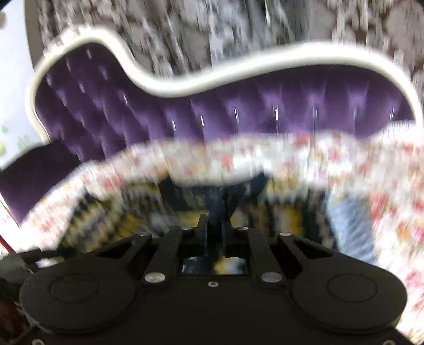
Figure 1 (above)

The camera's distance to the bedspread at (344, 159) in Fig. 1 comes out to 27.6 cm.
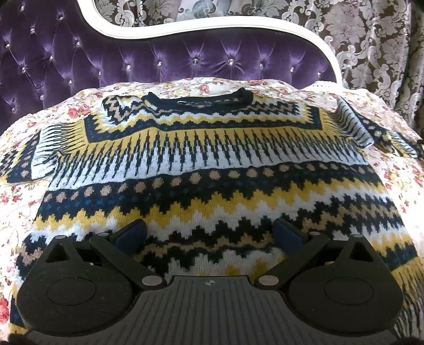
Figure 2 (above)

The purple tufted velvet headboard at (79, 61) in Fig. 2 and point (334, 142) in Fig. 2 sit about 62.2 cm from each other.
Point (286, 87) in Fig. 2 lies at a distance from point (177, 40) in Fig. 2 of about 30.5 cm.
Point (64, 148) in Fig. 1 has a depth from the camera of 55.4 cm.
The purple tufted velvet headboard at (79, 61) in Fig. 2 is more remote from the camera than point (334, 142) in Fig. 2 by 16.6 cm.
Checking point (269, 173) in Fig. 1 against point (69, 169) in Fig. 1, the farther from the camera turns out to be point (69, 169) in Fig. 1.
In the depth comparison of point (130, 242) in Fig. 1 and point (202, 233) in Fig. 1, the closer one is point (130, 242) in Fig. 1.
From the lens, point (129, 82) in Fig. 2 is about 43.9 cm away.
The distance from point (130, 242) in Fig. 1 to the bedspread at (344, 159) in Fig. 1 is 32.6 cm.
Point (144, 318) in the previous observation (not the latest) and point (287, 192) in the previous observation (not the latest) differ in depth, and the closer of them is point (144, 318) in the previous observation (not the latest).
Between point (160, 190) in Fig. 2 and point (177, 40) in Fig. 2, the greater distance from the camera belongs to point (177, 40) in Fig. 2.
